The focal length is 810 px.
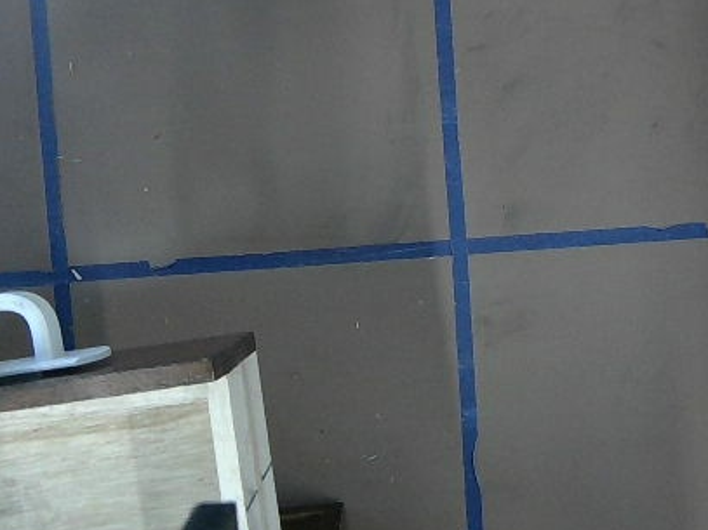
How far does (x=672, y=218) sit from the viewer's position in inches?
18.92

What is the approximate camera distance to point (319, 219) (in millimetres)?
495

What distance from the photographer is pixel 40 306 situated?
0.434m

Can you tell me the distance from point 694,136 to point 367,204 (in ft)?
0.668

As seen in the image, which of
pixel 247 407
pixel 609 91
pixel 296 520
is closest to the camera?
pixel 247 407

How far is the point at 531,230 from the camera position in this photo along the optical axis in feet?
1.598

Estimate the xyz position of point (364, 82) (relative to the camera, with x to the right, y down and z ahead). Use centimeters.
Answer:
(0.6, -11.0, 48.4)

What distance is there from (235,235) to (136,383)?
0.151 meters

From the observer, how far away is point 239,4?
484mm

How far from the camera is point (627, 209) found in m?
0.482

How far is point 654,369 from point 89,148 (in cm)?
37.1

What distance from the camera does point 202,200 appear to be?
0.498 metres

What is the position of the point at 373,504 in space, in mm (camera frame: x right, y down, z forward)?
(12, 149, 512)

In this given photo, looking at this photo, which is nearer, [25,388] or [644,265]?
[25,388]

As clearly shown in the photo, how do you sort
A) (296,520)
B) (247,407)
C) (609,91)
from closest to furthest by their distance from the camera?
(247,407), (609,91), (296,520)

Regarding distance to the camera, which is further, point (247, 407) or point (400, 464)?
point (400, 464)

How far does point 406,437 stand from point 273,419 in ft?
0.270

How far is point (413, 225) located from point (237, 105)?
0.422 ft

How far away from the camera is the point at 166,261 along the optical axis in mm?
504

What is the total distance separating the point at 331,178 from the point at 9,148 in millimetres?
195

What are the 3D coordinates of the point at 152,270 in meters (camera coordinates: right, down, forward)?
(-0.122, 0.003, 0.505)

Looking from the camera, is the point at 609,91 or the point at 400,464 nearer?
the point at 609,91

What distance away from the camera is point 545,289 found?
1.609ft
